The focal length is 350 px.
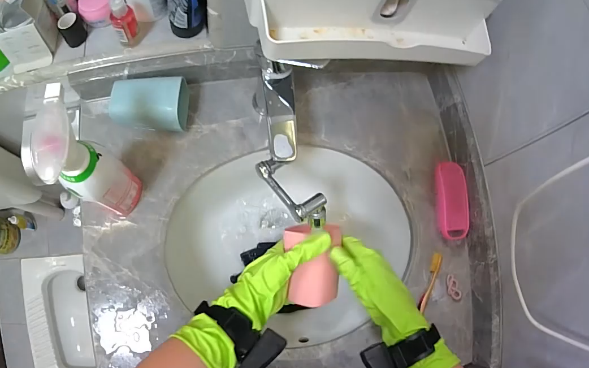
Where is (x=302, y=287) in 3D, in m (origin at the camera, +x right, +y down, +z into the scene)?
(0.014, 0.135, 0.448)

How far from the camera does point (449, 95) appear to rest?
546mm

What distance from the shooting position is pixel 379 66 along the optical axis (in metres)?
0.57

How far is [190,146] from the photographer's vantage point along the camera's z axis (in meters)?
0.49

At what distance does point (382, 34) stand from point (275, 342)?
384 millimetres

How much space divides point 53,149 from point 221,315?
25.5 centimetres

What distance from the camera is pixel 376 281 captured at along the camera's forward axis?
414 mm

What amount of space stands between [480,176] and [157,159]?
50.4 cm

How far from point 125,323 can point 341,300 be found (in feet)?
1.13

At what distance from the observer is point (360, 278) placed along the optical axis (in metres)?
0.42

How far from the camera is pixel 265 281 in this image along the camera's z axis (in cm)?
41.2

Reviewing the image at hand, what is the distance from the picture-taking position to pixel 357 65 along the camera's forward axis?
554mm

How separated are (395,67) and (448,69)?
0.10 metres

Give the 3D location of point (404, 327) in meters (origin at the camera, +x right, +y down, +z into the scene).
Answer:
(0.140, 0.167, 0.380)

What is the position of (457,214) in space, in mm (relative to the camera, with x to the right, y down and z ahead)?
(268, 47, 520)

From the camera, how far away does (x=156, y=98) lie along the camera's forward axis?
421mm

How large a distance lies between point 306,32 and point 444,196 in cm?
33.1

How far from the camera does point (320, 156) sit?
624 millimetres
